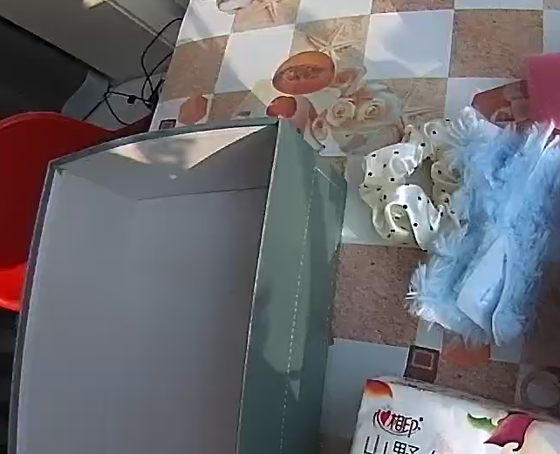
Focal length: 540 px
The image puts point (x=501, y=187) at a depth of 0.276 meters.
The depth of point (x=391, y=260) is 0.342 meters.
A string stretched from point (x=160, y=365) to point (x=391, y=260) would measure 0.197 meters.
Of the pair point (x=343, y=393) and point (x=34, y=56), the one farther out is point (x=34, y=56).
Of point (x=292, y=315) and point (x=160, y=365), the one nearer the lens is point (x=292, y=315).
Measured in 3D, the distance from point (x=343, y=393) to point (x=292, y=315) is 0.075 meters.
